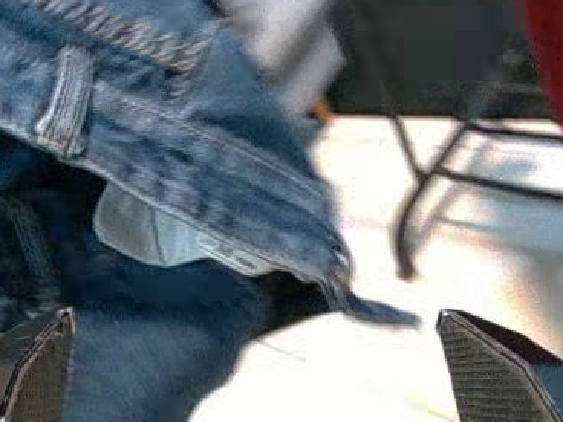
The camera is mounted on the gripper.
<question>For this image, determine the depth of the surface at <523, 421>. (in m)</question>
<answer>It's 0.089 m away.</answer>
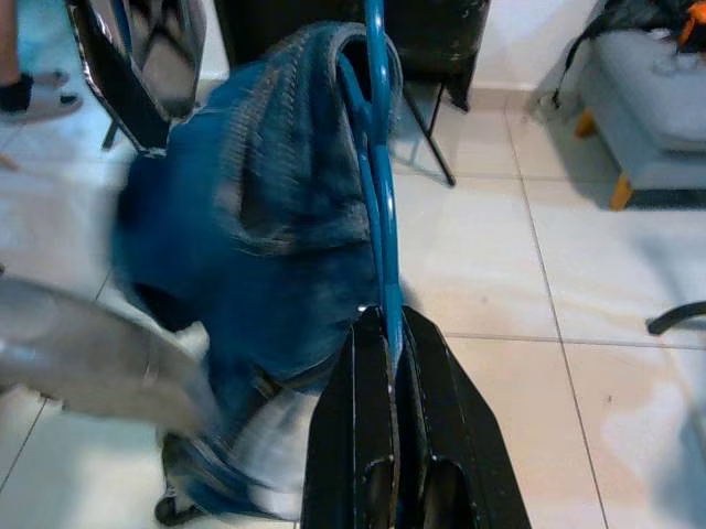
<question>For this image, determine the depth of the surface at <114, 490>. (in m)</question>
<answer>It's 0.814 m away.</answer>
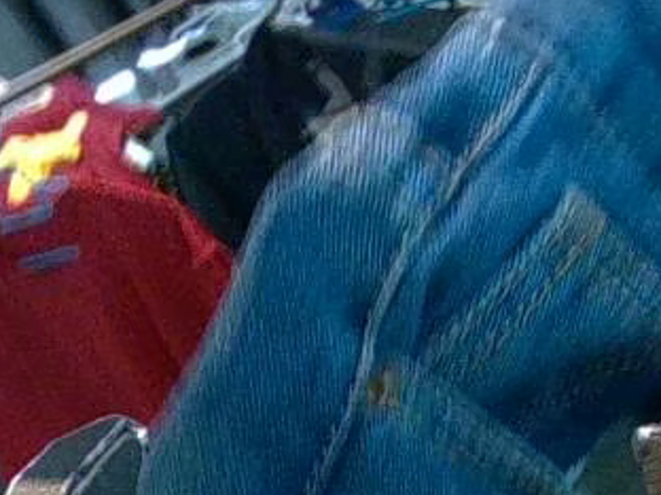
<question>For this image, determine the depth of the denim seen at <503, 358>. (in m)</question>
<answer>It's 0.138 m away.</answer>
